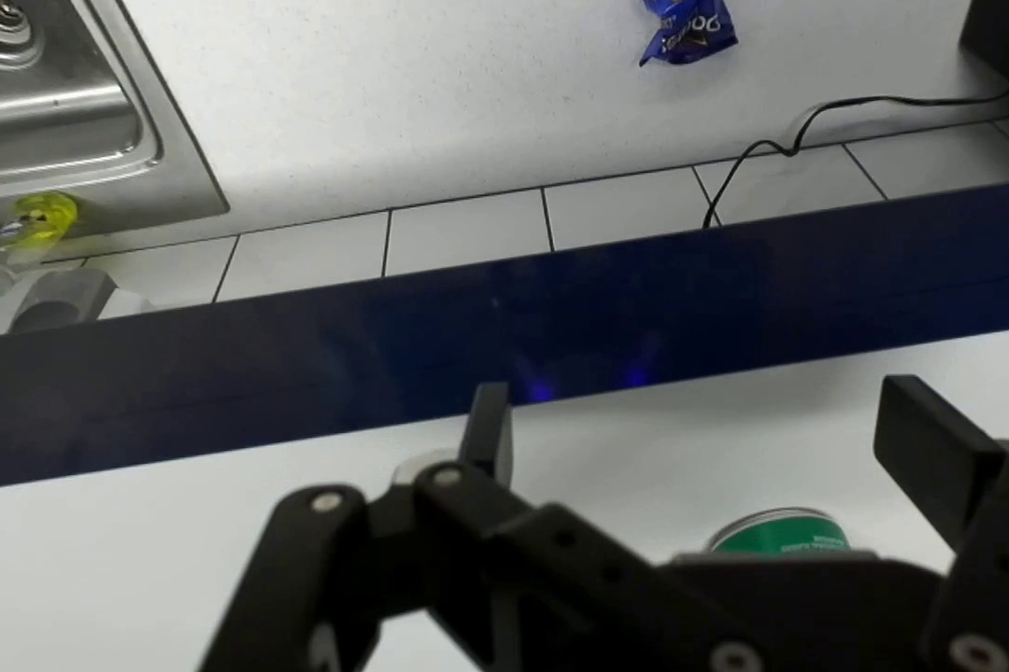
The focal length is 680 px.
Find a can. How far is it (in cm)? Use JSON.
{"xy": [785, 536], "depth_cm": 25.4}
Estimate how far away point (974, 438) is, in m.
0.124
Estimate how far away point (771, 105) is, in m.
0.858
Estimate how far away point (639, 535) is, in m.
0.264
